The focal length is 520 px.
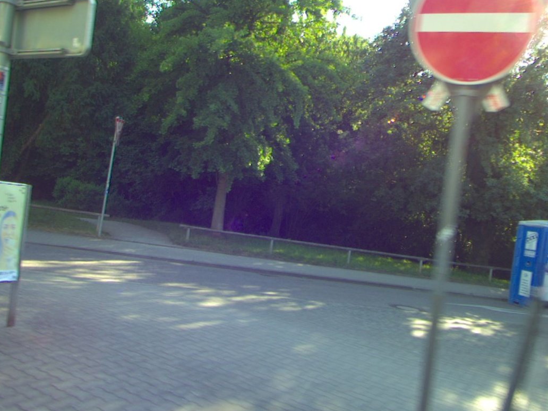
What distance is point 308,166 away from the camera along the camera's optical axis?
78.3 ft

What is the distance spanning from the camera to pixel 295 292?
1074 centimetres

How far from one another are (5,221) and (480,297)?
13.4m

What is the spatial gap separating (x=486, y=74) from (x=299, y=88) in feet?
37.0

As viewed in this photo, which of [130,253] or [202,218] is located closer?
[130,253]

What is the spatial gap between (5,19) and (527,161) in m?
17.3

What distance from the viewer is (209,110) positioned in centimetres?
1454

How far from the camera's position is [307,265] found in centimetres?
1547

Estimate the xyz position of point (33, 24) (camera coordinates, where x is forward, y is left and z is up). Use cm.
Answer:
(450, 208, 150)

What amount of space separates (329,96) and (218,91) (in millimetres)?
4279

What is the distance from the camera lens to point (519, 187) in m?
17.1

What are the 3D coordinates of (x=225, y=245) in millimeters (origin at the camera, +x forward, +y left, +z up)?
(16615, 1522, -1230)

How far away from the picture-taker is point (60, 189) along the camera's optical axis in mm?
30861

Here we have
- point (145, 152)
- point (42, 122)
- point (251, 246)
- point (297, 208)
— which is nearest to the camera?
point (42, 122)

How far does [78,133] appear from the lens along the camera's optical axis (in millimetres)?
14663

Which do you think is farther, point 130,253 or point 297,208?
point 297,208

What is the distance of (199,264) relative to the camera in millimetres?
13007

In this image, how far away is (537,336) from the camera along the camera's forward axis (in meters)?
8.88

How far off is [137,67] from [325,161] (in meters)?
9.34

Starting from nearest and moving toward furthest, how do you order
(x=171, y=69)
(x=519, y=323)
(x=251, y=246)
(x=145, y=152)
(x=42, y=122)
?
(x=519, y=323) → (x=171, y=69) → (x=42, y=122) → (x=251, y=246) → (x=145, y=152)

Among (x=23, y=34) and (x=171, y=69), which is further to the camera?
(x=171, y=69)

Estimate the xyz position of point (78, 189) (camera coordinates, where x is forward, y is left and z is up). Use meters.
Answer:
(29.63, 11.10, 0.87)

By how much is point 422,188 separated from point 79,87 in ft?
39.0
